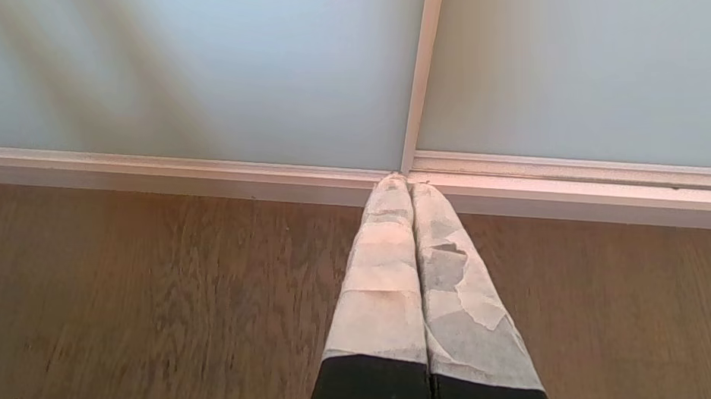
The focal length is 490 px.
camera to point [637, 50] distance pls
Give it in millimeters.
Estimated at 495 mm.
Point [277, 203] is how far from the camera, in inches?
About 32.2 in from the camera.
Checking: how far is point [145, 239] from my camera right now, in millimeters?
789 mm.
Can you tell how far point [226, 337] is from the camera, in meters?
Approximately 0.716 m.
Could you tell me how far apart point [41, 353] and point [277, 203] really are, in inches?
Straight line: 16.2 in.
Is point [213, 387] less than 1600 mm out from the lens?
yes
